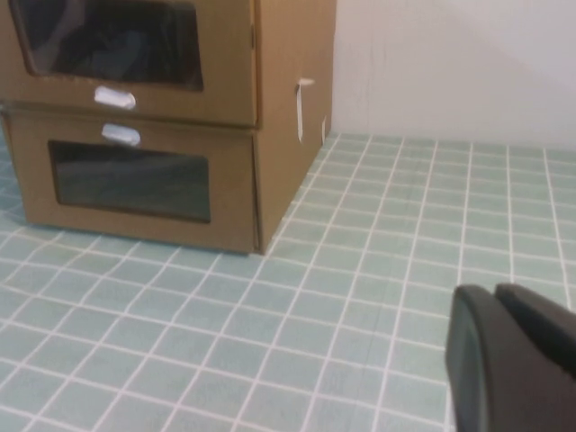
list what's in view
Brown boxy units with dark window panels, a pale green tiled surface with light grid lines, a pale wall, and a dark gripper part at the edge.
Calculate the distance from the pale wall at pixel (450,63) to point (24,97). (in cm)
54.7
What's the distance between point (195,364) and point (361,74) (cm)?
53.4
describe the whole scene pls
Brown boxy units with dark front windows are stacked at the upper left on a pale green surface marked with a light grid. A plain pale wall is behind, and most of the surface is empty. A dark, blurry gripper part pokes in at the lower right.
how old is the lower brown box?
Can't tell from a photo.
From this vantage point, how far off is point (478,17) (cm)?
72.8
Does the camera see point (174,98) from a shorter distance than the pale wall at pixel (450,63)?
Yes
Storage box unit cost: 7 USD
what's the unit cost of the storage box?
7 USD
